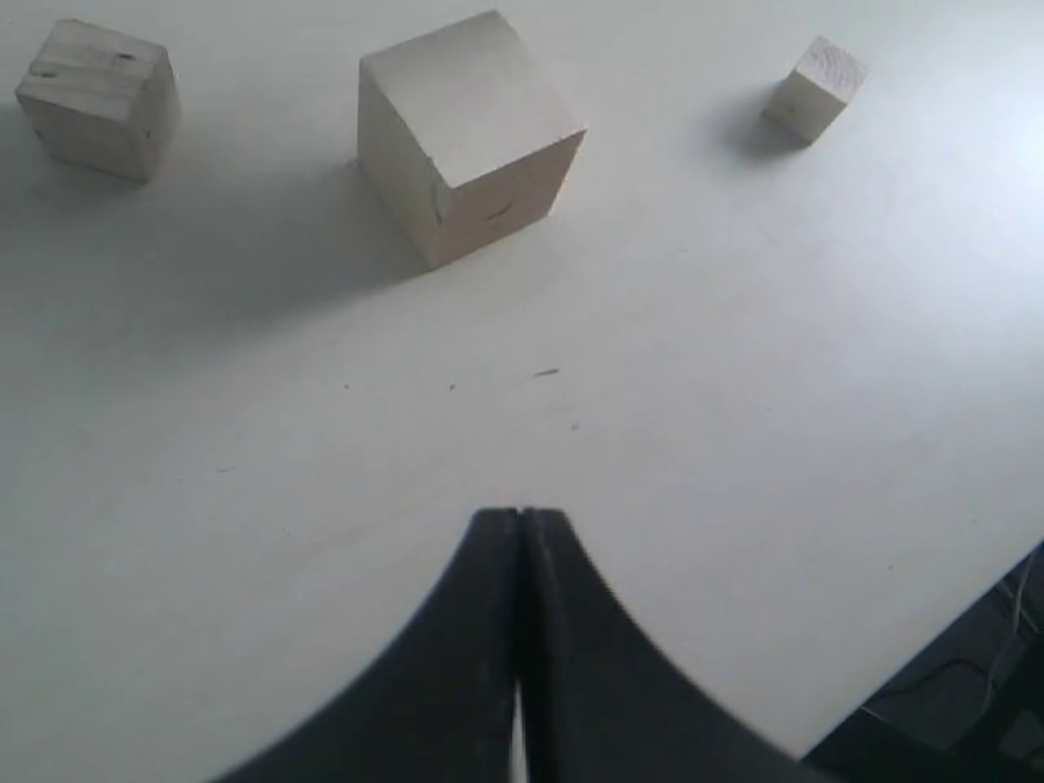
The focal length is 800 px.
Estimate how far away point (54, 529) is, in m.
0.346
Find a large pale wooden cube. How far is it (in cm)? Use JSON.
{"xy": [468, 137], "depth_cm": 36.8}
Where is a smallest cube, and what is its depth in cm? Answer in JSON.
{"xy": [818, 90], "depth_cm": 48.3}
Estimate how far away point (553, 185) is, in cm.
42.2
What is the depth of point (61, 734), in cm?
31.9
